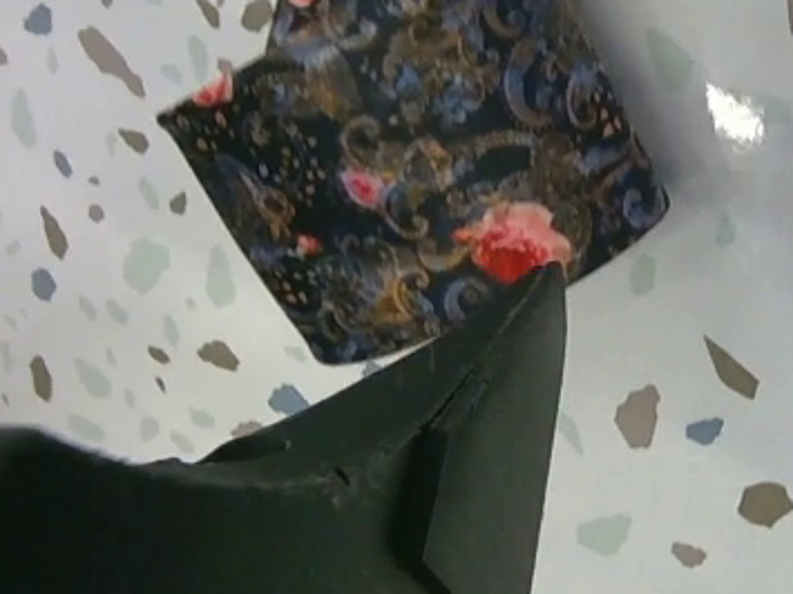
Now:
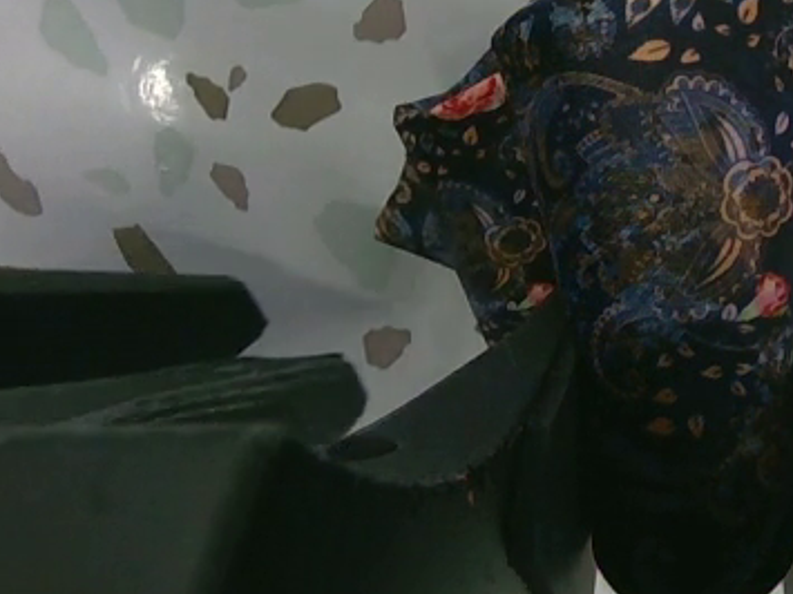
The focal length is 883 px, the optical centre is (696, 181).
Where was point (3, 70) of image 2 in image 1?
[116, 4]
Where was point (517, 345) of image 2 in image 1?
on the gripper
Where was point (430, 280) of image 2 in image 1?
hidden
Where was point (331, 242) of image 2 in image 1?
hidden
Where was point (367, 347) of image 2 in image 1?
hidden
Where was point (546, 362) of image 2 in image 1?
on the gripper
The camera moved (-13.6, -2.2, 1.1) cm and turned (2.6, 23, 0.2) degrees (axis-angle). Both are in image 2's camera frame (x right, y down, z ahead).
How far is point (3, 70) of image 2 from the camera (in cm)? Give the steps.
In image 1: (116, 4)
Lens distortion: too large to triangulate
Depth ~ 16.8 cm
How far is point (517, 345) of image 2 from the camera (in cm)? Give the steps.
In image 1: it moves with the camera, so can't triangulate
Depth ~ 10.5 cm
